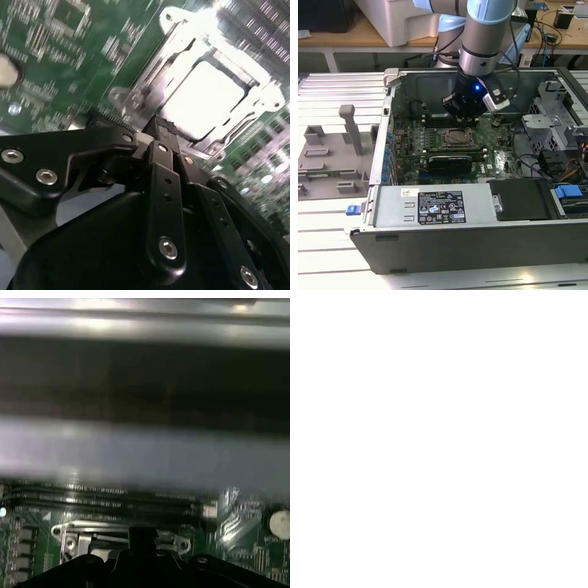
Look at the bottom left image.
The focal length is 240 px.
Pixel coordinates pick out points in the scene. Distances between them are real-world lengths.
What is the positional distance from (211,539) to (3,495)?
6.09 inches

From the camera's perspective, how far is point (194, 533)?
177 millimetres

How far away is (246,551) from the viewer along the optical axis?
177 mm

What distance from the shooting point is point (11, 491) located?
0.17 metres

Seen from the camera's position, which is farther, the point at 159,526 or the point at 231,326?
the point at 231,326

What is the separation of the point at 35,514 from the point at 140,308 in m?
0.20

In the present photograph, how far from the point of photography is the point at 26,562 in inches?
6.60

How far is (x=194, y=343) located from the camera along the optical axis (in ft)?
0.71

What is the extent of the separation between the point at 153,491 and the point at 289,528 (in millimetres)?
98

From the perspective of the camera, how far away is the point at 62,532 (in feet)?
0.57

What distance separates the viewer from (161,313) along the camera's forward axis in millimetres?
217

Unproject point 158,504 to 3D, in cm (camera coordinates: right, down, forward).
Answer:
(0.9, 4.5, 17.6)

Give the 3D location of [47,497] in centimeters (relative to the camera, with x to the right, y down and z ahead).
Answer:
(-7.4, 4.2, 17.7)

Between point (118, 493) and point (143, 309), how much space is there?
163 mm

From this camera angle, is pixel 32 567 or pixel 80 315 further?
pixel 80 315

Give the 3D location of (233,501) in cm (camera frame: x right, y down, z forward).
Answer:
(6.4, 4.3, 17.9)

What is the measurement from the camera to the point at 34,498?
17.6 cm

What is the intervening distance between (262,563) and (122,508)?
0.11 metres

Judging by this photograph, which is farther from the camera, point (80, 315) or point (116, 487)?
point (80, 315)

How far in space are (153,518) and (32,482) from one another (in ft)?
0.31

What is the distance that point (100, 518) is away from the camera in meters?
0.18
